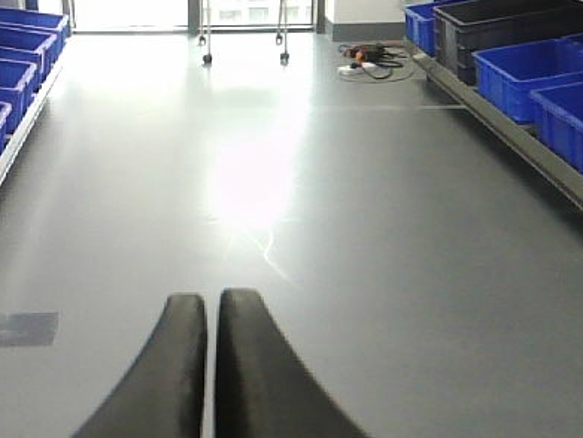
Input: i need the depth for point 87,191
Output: 2474mm
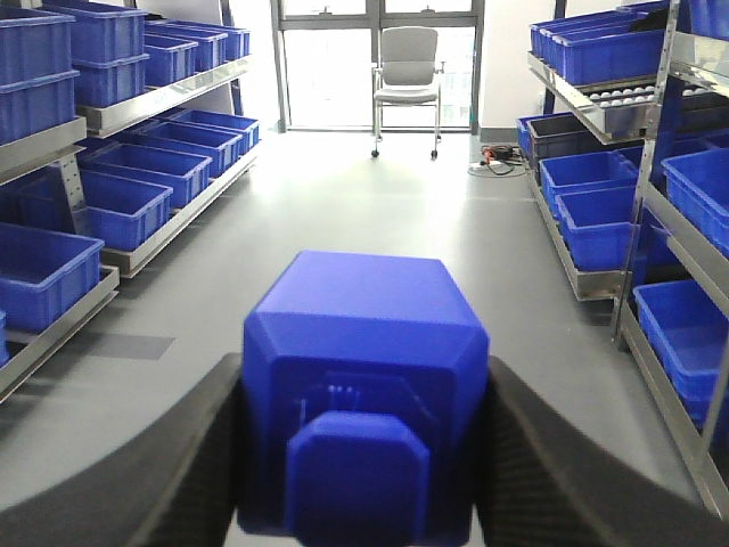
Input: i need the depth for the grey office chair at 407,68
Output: 4295mm
